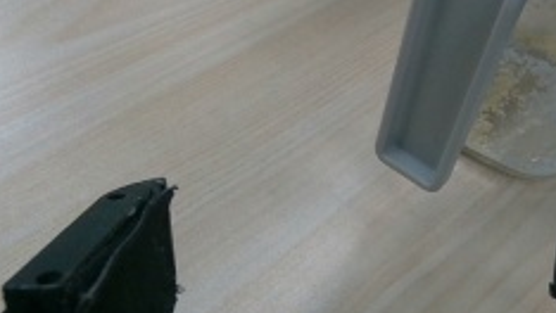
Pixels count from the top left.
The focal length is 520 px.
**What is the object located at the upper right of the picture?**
It appears to be a grey plastic handle attached to a translucent item.

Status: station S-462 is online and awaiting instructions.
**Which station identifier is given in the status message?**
The station identifier given is S-462.

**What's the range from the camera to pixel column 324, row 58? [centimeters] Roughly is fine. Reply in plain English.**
Somewhere near 21 cm.

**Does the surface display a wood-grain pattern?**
Yes, it does.

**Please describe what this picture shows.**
The picture shows a pale wood-grain surface with a grey plastic handle-like piece and a translucent item bearing yellowish residue at the upper right, and a black gripper finger at the lower left.

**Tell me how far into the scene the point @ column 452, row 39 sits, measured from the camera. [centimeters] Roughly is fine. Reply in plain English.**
That's 11 cm.

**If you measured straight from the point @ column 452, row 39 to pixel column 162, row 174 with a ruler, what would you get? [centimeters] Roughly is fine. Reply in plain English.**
Roughly 10 cm in a straight line.

